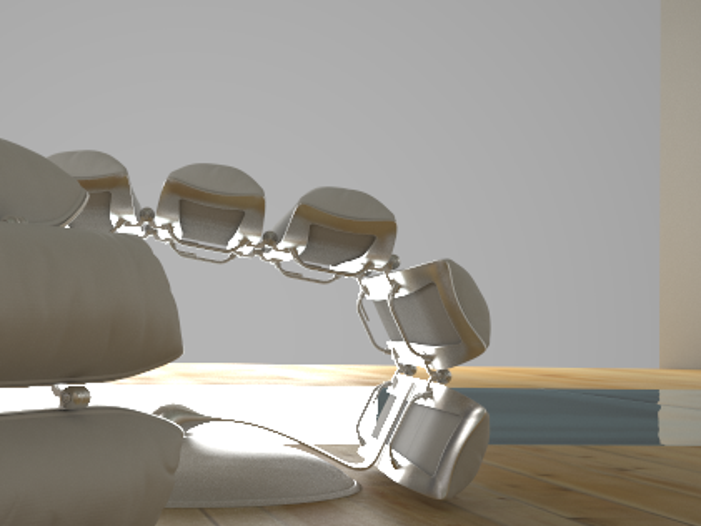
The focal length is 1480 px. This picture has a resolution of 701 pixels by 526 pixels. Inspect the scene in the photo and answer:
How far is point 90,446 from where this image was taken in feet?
3.90

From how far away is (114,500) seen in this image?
119 centimetres

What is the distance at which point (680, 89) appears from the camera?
27.4 ft

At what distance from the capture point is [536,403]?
169 inches

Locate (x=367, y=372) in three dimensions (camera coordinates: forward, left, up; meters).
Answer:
(6.84, -0.07, -0.50)

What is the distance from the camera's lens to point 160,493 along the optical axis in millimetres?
1273

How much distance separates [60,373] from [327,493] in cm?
73

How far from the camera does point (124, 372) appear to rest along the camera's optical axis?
50.9 inches

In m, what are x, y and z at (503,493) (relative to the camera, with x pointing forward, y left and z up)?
(1.98, -0.20, -0.30)

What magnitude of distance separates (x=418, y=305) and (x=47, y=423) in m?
0.75

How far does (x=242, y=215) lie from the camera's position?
5.84ft

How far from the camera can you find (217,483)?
179 cm

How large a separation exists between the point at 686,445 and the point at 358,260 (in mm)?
1229

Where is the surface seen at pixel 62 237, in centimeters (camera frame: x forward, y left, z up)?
(117, 23, 2)

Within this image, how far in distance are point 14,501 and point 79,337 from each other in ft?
0.50

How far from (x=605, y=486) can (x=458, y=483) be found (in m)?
0.39

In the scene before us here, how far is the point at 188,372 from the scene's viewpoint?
641cm

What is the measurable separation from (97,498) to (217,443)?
773mm
